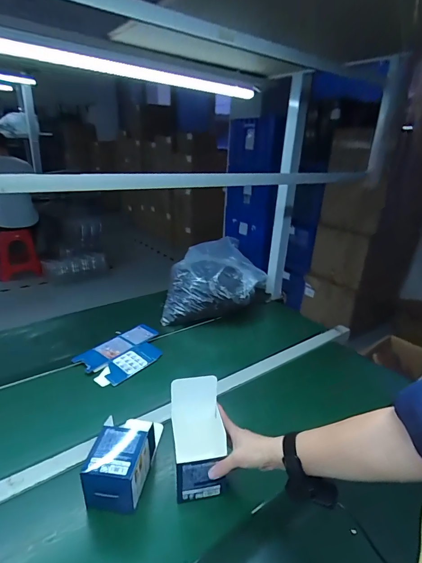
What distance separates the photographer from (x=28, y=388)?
2.457 feet

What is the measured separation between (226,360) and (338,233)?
1.561 m

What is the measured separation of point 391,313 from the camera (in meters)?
2.332

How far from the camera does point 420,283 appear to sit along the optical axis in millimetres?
2242

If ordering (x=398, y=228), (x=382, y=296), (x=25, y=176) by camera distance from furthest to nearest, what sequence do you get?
(x=382, y=296), (x=398, y=228), (x=25, y=176)

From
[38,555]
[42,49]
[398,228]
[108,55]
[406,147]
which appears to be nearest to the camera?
[38,555]

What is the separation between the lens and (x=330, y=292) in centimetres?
228.5

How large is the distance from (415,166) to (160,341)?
4.550 feet

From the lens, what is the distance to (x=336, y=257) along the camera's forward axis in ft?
7.070

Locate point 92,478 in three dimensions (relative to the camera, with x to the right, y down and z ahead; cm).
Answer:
(-18.1, 30.1, 49.5)

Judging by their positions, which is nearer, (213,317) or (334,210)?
(213,317)

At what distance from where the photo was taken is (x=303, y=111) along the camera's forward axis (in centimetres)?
104.8

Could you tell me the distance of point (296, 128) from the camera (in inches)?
42.15

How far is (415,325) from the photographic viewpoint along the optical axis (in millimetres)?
2237

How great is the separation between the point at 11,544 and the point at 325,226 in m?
2.199

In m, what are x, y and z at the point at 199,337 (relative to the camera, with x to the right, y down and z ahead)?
(-0.035, 0.175, 1.017)

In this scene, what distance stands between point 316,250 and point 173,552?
205.6 centimetres

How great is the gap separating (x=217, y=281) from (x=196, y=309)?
115 mm

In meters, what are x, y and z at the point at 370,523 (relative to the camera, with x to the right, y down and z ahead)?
(0.288, 0.434, 0.581)

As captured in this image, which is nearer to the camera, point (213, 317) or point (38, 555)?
point (38, 555)

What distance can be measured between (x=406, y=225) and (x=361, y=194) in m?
0.330

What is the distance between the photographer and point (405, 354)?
133.8 cm
